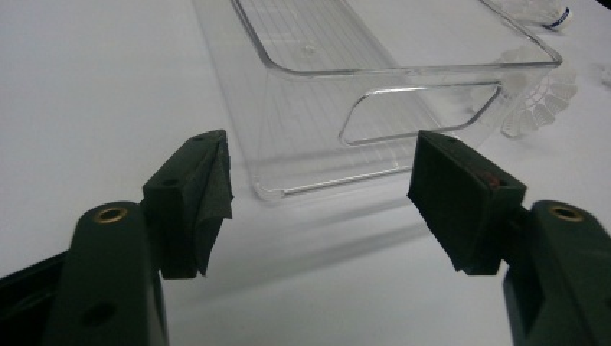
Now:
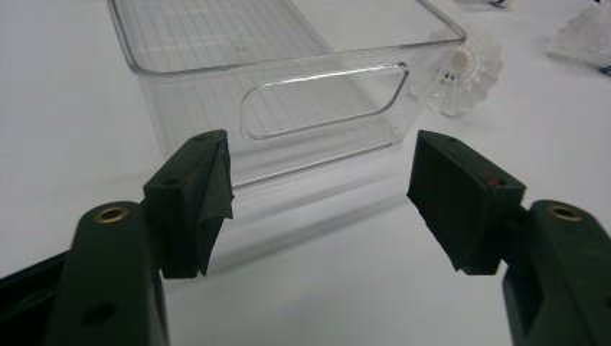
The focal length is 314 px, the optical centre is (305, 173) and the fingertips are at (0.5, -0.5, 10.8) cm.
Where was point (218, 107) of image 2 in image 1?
[329, 110]
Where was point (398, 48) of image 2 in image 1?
[499, 66]
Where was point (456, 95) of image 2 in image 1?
[516, 116]
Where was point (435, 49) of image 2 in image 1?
[532, 70]
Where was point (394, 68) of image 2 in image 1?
[487, 85]
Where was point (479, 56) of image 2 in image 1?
[545, 79]
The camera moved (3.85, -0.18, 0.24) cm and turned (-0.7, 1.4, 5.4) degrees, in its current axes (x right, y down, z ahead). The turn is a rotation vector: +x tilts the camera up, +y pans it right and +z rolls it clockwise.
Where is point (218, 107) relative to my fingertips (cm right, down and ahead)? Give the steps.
Same point in image 1: (329, 110)
Lens distortion: small
Corrected for the turn = (329, 110) rotated by (0.7, -1.4, -5.4) degrees = (315, 104)
Parallax in x = 315 - 218 = 97 px
Pixels from centre = 315 - 305 = 10 px
Depth = (focal length * move right - pixels from centre * move ahead) / parallax = (314 * 3.85 - 10 * 0.24) / 97 = (1208.9 - 2.4) / 97 = 1206.5 / 97 = 12.4 cm
Right of the camera = (x - centre x) * depth / focal length = (218 - 305) * 12.4 / 314 = -3.4 cm
Down from the camera = (y - centre y) * depth / focal length = (107 - 173) * 12.4 / 314 = -2.6 cm
Offset = (right, down, depth) - fingertips = (-3.4, -2.6, 12.4) - (0.5, -0.5, 10.8) = (-3.9, -2.1, 1.6) cm
Between the fingers? no
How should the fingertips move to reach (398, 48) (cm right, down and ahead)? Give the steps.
Same point in image 1: (499, 66)
Lens distortion: small
Corrected for the turn = (499, 66) rotated by (0.7, -1.4, -5.4) degrees = (478, 46)
Parallax in x = 478 - 398 = 80 px
Pixels from centre = 478 - 305 = 173 px
Depth = (focal length * move right - pixels from centre * move ahead) / parallax = (314 * 3.85 - 173 * 0.24) / 80 = (1208.9 - 41.52) / 80 = 1167.38 / 80 = 14.6 cm
Right of the camera = (x - centre x) * depth / focal length = (398 - 305) * 14.6 / 314 = 4.3 cm
Down from the camera = (y - centre y) * depth / focal length = (48 - 173) * 14.6 / 314 = -5.8 cm
Offset = (right, down, depth) - fingertips = (4.3, -5.8, 14.6) - (0.5, -0.5, 10.8) = (3.8, -5.3, 3.8) cm
Between the fingers? no
